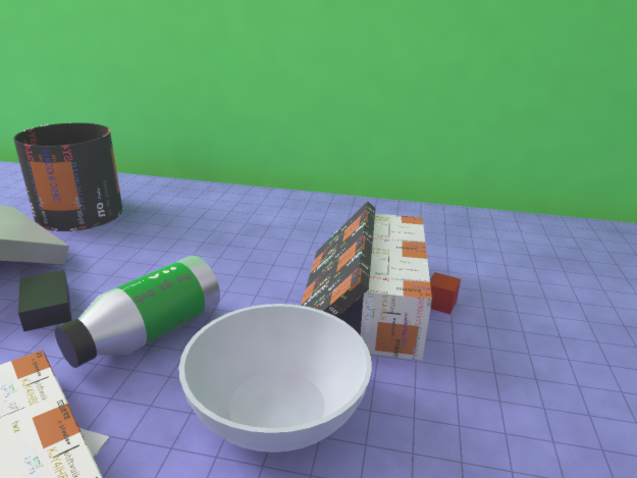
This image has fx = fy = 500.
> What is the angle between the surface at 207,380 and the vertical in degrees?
35°.
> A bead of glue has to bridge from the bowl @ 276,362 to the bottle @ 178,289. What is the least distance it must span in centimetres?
4.8 cm.
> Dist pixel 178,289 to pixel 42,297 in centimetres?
11.8 cm.
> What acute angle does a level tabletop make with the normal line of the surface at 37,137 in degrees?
0°.
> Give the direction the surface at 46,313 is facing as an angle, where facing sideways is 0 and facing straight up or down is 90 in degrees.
1°.
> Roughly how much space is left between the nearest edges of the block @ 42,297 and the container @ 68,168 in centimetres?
11.8 cm.
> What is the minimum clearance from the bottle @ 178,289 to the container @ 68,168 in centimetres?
18.3 cm.
